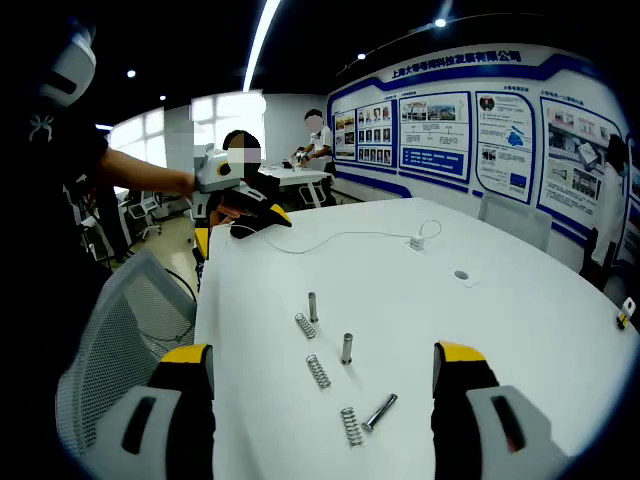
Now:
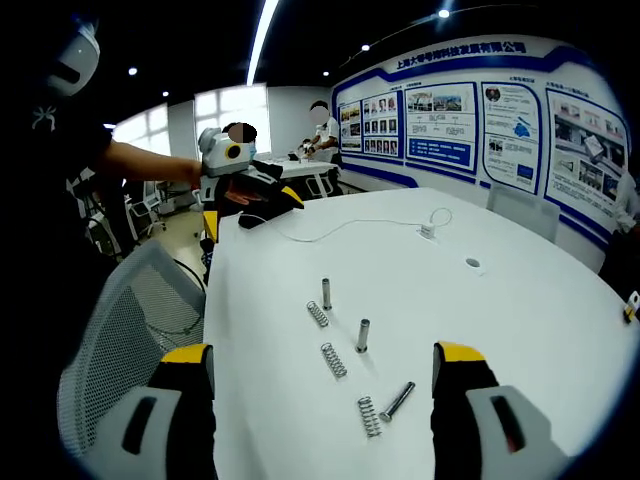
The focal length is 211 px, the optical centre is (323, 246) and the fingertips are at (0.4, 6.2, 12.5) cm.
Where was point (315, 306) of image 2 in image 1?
[303, 318]
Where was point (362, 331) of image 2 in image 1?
[345, 345]
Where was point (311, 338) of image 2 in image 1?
[299, 348]
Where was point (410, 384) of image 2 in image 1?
[392, 396]
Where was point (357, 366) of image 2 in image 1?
[341, 377]
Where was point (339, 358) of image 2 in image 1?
[323, 370]
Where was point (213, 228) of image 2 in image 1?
[204, 245]
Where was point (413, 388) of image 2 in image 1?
[395, 399]
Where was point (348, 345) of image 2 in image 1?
[333, 357]
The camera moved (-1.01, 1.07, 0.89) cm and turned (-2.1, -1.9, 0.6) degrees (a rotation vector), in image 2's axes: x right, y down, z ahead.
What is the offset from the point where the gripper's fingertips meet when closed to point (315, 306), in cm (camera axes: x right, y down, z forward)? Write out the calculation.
Match in image 1: (303, 318)
Lens distortion: small
Corrected for the turn = (303, 318) rotated by (2.1, 1.9, -0.6) degrees = (311, 309)
Parallax in x = 311 − 315 = -4 px, too small to triangulate
Depth by eye ≈ 33.7 cm
Right of the camera ≈ -1.3 cm
Down from the camera ≈ 9.8 cm
From the fingertips = (right, down, depth) − fingertips = (-1.3, 9.8, 33.7) − (0.4, 6.2, 12.5) = (-1.7, 3.6, 21.2) cm
Between the fingers? no
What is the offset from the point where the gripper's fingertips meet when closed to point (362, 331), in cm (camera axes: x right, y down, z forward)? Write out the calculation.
Match in image 1: (345, 345)
Lens distortion: small
Corrected for the turn = (345, 345) rotated by (2.1, 1.9, -0.6) degrees = (353, 336)
Parallax in x = 353 − 362 = -9 px, too small to triangulate
Depth by eye ≈ 24.4 cm
Right of the camera ≈ 4.8 cm
Down from the camera ≈ 10.5 cm
From the fingertips = (right, down, depth) − fingertips = (4.8, 10.5, 24.4) − (0.4, 6.2, 12.5) = (4.4, 4.3, 11.9) cm
Between the fingers? no
